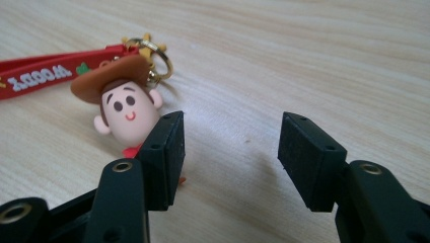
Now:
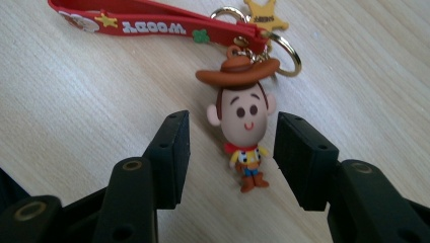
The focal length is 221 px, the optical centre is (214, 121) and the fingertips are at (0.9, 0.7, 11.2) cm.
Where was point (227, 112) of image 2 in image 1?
[108, 112]
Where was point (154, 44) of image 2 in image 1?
[50, 95]
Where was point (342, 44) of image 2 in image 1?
[218, 44]
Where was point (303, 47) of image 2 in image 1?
[185, 57]
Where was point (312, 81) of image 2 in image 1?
[202, 76]
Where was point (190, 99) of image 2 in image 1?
[88, 128]
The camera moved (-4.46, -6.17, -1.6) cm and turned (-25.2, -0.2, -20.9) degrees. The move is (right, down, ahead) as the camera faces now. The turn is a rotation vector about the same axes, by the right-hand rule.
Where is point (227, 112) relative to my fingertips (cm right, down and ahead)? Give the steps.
Match in image 1: (108, 112)
Lens distortion: small
Corrected for the turn = (108, 112) rotated by (25.2, 0.2, 20.9) degrees = (122, -39)
Shift in y = -39 - 112 = -151 px
Pixels from centre = -39 - 121 = -160 px
Depth = (focal length × move down - pixels from centre × move ahead) / shift = (221 × (-6.17) - (-160) × (-1.6)) / (-151) = (-1363.57 - 256) / (-151) = -1619.57 / (-151) = 10.7 cm
Right of the camera = (x - centre x) × depth / focal length = (227 - 214) × 10.7 / 221 = 0.6 cm
Down from the camera = (y - centre y) × depth / focal length = (112 - 121) × 10.7 / 221 = -0.4 cm
From the fingertips = (right, down, depth) - fingertips = (0.6, -0.4, 10.7) - (0.9, 0.7, 11.2) = (-0.3, -1.1, -0.5) cm
Between the fingers? maybe
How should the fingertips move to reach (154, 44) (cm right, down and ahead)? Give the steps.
Match in image 1: (50, 95)
Lens distortion: small
Corrected for the turn = (50, 95) rotated by (25.2, 0.2, 20.9) degrees = (56, -92)
Shift in y = -92 - 44 = -136 px
Pixels from centre = -92 - 121 = -213 px
Depth = (focal length × move down - pixels from centre × move ahead) / shift = (221 × (-6.17) - (-213) × (-1.6)) / (-136) = (-1363.57 - 340.8) / (-136) = -1704.37 / (-136) = 12.5 cm
Right of the camera = (x - centre x) × depth / focal length = (154 - 214) × 12.5 / 221 = -3.4 cm
Down from the camera = (y - centre y) × depth / focal length = (44 - 121) × 12.5 / 221 = -4.4 cm
From the fingertips = (right, down, depth) - fingertips = (-3.4, -4.4, 12.5) - (0.9, 0.7, 11.2) = (-4.3, -5.1, 1.3) cm
Between the fingers? no
